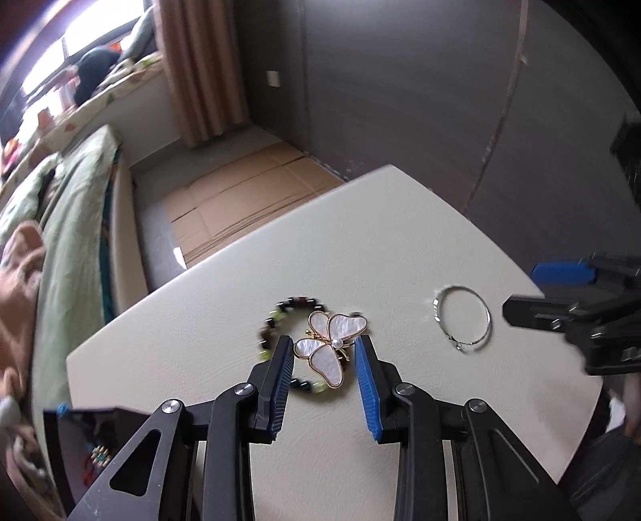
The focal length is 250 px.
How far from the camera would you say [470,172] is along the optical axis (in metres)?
0.481

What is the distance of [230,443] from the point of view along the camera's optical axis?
0.163ft

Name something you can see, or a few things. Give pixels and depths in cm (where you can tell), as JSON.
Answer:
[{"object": "white table", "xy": [224, 289], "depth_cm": 18.9}, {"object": "beaded bracelet", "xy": [281, 317]}, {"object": "butterfly brooch", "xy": [331, 347], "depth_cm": 12.7}]

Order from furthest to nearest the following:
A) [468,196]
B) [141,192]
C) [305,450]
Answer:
[141,192] > [468,196] > [305,450]

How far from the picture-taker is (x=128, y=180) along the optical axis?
2.934 feet

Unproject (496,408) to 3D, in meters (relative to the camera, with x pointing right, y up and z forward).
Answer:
(0.128, -0.095, 0.129)

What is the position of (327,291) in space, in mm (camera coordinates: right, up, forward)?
(4, -9, 186)

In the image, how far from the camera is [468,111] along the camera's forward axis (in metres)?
0.382

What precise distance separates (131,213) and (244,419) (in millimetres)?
1055

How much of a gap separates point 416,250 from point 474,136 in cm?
45.2

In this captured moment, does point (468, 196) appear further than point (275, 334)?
Yes

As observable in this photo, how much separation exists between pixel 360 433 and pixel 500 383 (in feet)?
0.368

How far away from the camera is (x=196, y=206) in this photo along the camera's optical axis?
0.923m

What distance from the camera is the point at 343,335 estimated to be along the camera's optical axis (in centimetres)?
12.8

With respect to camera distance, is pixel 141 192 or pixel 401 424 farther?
pixel 141 192

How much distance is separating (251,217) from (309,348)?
817mm

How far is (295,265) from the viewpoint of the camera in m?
0.198

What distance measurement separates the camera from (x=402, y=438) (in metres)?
0.061
